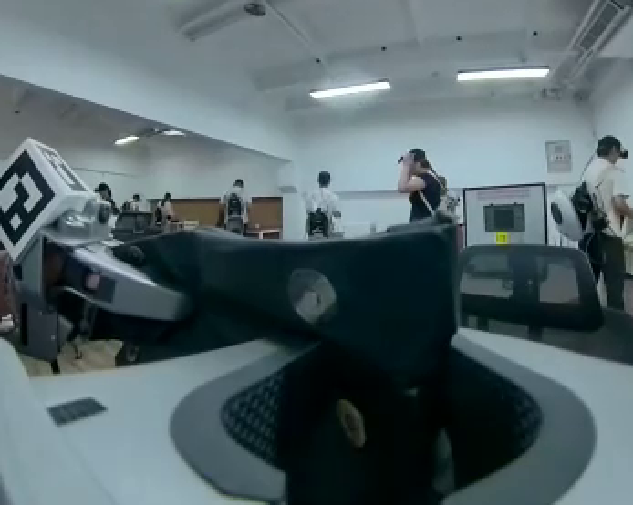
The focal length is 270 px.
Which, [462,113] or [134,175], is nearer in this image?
[462,113]

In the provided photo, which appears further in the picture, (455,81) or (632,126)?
(455,81)

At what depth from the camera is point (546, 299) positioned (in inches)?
18.35

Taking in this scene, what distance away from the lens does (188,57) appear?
315.3 centimetres

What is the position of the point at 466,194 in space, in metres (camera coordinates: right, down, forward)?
(0.789, -0.287, 1.297)

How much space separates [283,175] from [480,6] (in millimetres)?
4739

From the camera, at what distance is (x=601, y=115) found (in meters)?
2.49

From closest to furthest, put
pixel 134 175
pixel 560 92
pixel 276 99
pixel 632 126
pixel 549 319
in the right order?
pixel 549 319
pixel 632 126
pixel 560 92
pixel 276 99
pixel 134 175

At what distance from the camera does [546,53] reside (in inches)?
88.14

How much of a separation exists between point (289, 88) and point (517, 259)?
4.95 metres

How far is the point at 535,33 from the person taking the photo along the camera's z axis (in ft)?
6.96

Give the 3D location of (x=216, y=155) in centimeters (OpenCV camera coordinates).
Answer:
(-254.7, -226.3, 653.3)

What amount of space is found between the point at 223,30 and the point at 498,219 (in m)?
4.06

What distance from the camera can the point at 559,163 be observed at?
10.855 ft

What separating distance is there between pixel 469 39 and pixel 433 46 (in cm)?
54.3

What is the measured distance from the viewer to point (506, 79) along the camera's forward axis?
3113 mm

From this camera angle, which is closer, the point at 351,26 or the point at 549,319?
the point at 549,319

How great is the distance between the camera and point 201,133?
3.67 m

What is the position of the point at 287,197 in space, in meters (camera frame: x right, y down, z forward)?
(-0.644, -1.147, 5.899)

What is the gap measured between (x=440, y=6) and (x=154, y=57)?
11.787 feet

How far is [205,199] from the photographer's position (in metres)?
7.03

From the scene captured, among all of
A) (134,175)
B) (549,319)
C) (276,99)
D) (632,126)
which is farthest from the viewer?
(134,175)

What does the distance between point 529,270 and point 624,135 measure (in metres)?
4.20
